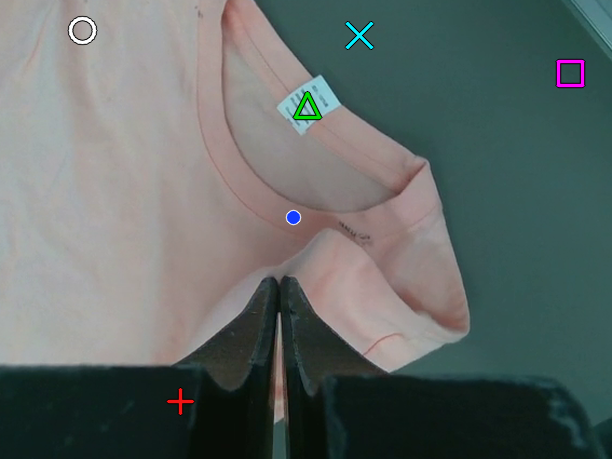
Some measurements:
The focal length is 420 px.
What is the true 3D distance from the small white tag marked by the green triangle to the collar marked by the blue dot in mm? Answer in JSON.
{"value_mm": 73}
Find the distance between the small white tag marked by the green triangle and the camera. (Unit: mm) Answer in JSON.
{"value_mm": 266}
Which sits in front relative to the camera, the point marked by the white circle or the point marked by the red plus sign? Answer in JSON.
{"value": "point marked by the red plus sign"}
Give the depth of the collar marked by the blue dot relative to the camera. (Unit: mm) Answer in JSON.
{"value_mm": 281}
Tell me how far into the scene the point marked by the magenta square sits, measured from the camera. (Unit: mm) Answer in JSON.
{"value_mm": 246}
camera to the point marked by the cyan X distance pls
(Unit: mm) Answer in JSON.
{"value_mm": 262}
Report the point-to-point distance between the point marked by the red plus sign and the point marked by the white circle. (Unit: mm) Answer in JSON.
{"value_mm": 337}
